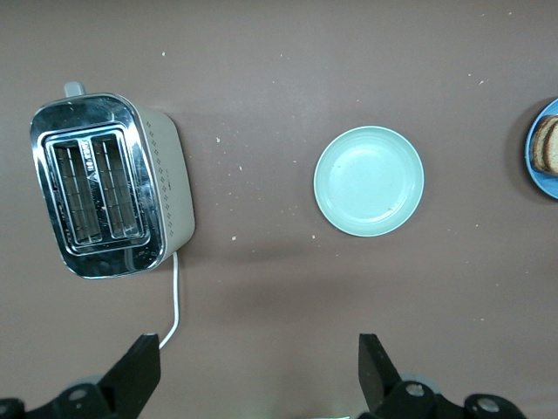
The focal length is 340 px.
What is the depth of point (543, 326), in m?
0.67
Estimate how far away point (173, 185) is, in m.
0.53
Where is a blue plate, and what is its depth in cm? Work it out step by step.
Pixel: (369, 176)
Edge pixels: (314, 181), (423, 181)
Apparent size = 423 - 314 = 109 px
Real size ≈ 19.7 cm
Distance from the camera = focal length × real size / apparent size = 340 × 19.7 / 109 = 61.4 cm
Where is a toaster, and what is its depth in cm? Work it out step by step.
Pixel: (109, 157)
Edge pixels: (94, 94), (135, 273)
Apparent size = √((135 - 94)² + (273 - 94)²) = 184 px
Real size ≈ 24.1 cm
Distance from the camera = focal length × real size / apparent size = 340 × 24.1 / 184 = 44.5 cm
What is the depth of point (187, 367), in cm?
68.3
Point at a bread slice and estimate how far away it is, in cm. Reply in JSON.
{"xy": [537, 148], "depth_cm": 59.7}
